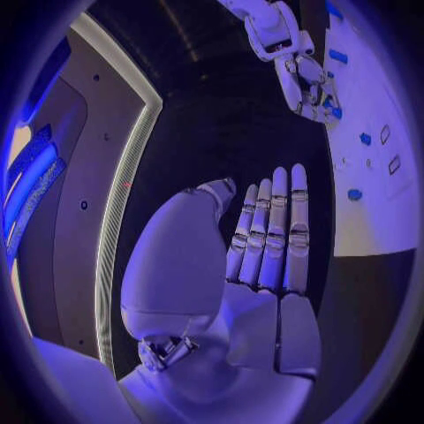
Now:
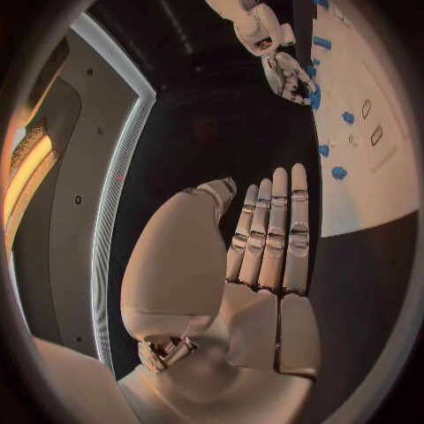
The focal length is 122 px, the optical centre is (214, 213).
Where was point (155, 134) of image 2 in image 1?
[161, 142]
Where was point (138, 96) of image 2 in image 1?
[144, 104]
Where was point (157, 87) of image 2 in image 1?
[164, 95]
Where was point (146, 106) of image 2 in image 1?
[152, 114]
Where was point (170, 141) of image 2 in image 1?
[177, 150]
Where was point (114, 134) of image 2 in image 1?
[120, 141]
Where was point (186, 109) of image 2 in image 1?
[193, 117]
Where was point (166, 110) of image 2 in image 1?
[173, 118]
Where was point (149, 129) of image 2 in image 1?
[156, 137]
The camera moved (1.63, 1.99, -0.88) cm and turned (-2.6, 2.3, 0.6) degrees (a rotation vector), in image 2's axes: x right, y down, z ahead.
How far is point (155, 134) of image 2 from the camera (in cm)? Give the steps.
Same point in image 1: (161, 142)
Lens distortion: too large to triangulate
Depth ≈ 103.8 cm
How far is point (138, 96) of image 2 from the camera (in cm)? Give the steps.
Same point in image 1: (144, 104)
Lens distortion: too large to triangulate
Depth ≈ 109.0 cm
